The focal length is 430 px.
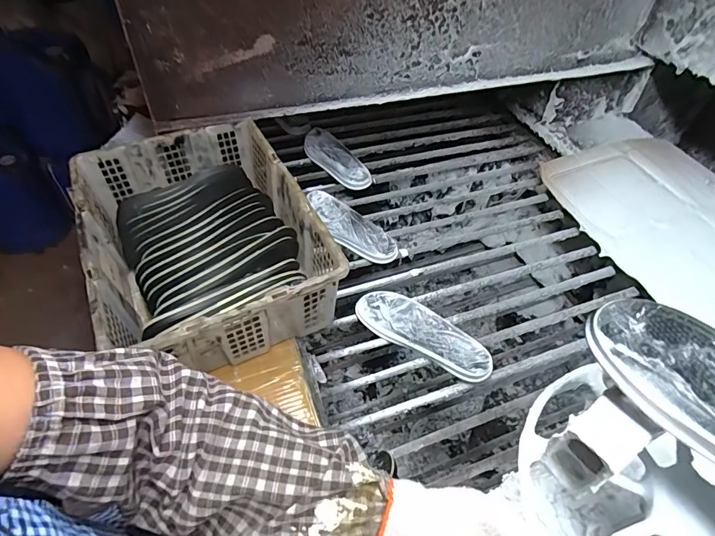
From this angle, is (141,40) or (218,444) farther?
(141,40)

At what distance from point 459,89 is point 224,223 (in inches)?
26.27

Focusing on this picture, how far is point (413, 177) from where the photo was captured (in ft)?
3.892

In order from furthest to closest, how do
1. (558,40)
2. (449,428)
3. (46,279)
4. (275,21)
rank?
(46,279) > (558,40) > (275,21) > (449,428)

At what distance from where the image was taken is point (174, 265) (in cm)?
75.4

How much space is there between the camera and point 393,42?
0.920 m

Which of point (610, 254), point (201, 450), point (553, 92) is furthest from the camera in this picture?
point (553, 92)

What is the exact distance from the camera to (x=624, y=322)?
13.61 inches

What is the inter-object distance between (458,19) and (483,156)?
1.339 ft

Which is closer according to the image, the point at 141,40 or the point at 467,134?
the point at 141,40

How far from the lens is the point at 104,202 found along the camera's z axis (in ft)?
2.838

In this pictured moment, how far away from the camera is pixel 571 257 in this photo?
0.990m

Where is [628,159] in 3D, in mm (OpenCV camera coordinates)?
(722, -290, 1133)

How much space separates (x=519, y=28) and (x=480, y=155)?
0.340 metres

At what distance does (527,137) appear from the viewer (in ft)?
4.282

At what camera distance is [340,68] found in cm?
92.1

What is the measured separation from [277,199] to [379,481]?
0.621 metres

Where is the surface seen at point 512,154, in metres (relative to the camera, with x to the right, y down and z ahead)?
(0.468, -0.346, 1.282)

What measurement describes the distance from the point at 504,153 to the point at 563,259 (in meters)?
0.434

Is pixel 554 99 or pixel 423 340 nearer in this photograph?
pixel 423 340

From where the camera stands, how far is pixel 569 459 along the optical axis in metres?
0.369

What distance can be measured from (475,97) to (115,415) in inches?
55.39

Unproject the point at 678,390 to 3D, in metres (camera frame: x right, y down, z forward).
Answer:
(0.229, 0.087, 0.307)
